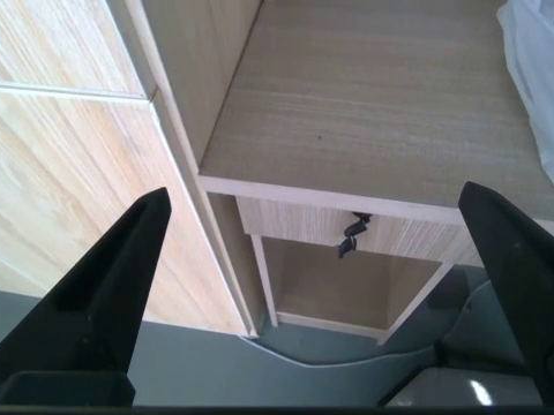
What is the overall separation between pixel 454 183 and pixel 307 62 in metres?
0.201

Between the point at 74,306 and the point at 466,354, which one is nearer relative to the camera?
the point at 74,306

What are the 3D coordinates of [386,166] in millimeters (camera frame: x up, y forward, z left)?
(36, 328, -95)

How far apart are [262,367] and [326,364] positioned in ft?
0.451

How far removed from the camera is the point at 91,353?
0.256ft

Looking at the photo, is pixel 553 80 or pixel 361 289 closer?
pixel 553 80

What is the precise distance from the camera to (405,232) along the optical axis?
14.47 inches

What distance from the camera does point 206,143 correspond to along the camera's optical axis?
339 millimetres

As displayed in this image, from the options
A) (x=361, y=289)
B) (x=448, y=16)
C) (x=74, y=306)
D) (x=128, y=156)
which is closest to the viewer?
(x=74, y=306)

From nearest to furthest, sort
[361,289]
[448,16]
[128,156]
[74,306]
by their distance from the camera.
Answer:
1. [74,306]
2. [128,156]
3. [448,16]
4. [361,289]

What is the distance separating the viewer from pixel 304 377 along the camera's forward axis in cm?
78.7

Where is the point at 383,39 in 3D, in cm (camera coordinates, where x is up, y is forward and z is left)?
(19.1, 42.5, -12.1)

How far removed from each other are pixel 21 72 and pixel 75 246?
0.963 ft

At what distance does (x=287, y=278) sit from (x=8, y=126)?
602mm

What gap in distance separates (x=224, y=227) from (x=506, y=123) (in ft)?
0.993

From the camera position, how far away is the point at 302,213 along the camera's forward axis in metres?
0.370

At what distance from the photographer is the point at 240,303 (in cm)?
61.2

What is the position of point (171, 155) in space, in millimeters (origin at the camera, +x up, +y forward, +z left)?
(40, 289, 82)

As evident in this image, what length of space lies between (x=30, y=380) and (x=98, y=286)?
2.9 centimetres

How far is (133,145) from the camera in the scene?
0.286 meters

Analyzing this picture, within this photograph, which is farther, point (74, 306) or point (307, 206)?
point (307, 206)

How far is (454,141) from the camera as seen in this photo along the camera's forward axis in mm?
342

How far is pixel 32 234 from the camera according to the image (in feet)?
1.540
